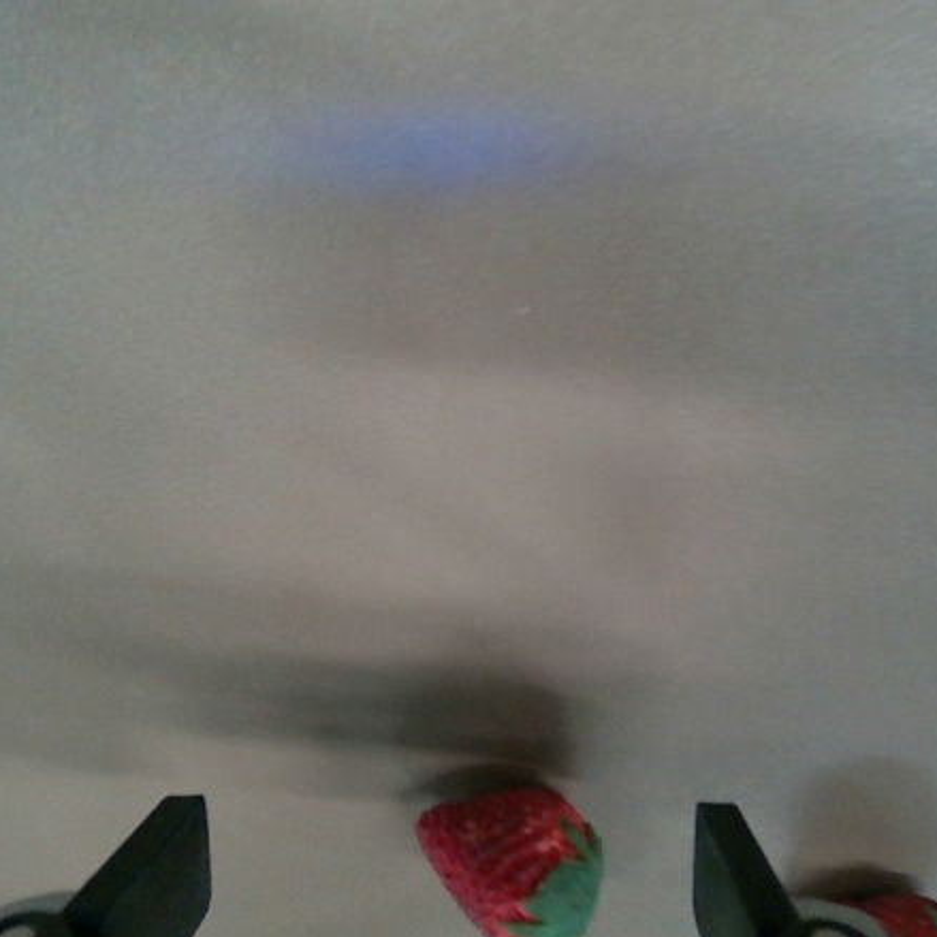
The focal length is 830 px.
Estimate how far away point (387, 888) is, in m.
0.190
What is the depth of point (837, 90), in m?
0.115
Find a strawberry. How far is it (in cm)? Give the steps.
Location: (511, 852)
Edges: (460, 904), (584, 821)
Size in the image = √((584 - 460)² + (904 - 821)²) = 149 px
Actual size ≈ 3.0 cm
Distance from the camera = focal length × actual size / size in the image = 830 × 3.0 / 149 = 16.7 cm
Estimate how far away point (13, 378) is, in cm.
13.4
